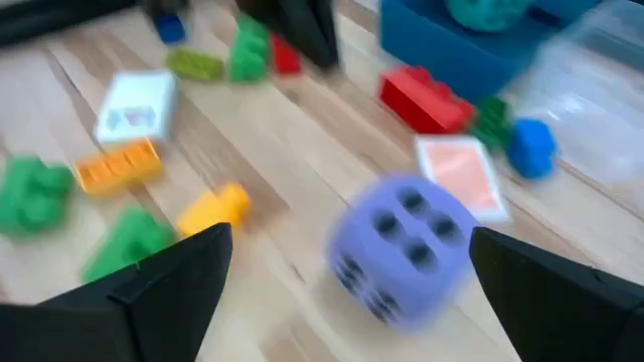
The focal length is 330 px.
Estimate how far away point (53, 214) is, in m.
0.269
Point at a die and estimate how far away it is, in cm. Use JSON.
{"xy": [404, 246], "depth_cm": 19.7}
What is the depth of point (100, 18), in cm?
45.5
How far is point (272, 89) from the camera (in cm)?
38.9
